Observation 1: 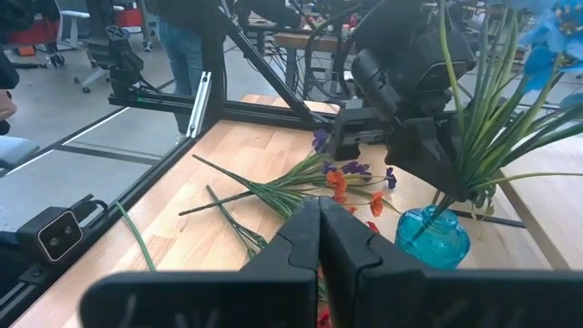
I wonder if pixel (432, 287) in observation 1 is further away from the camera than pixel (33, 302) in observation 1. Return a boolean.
false

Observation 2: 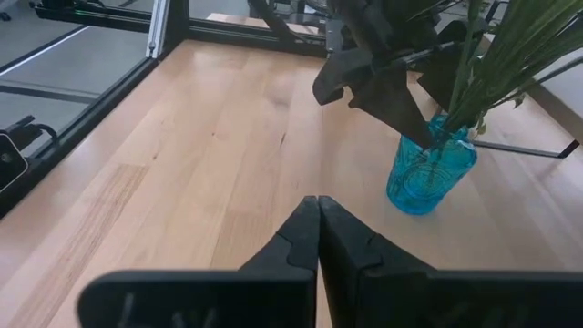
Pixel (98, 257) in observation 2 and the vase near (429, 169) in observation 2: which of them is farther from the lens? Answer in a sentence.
It would be the vase near (429, 169) in observation 2.

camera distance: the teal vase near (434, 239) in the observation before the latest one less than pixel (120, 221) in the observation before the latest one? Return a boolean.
true

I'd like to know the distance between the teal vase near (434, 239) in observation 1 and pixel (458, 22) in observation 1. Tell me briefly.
Around 20 centimeters.

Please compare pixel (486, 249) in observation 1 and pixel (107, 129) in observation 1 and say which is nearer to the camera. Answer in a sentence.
It looks like pixel (486, 249) in observation 1 is nearer.

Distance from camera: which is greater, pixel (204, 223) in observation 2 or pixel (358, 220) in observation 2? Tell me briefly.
pixel (204, 223) in observation 2

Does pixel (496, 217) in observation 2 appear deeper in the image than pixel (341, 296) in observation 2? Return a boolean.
true

